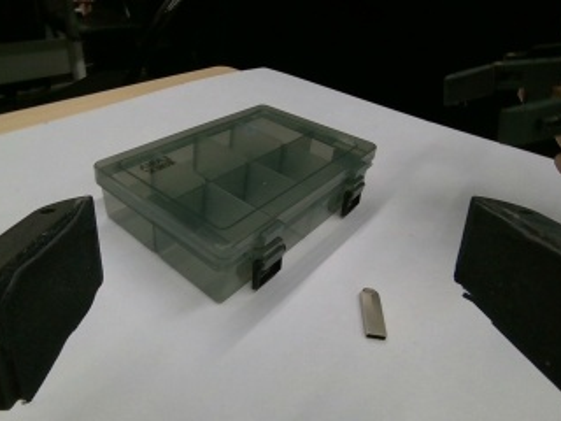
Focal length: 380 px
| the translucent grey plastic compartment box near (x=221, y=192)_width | 0.21 m |
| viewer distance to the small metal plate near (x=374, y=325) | 0.24 m |
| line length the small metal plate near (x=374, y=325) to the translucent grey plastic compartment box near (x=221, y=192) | 0.13 m |
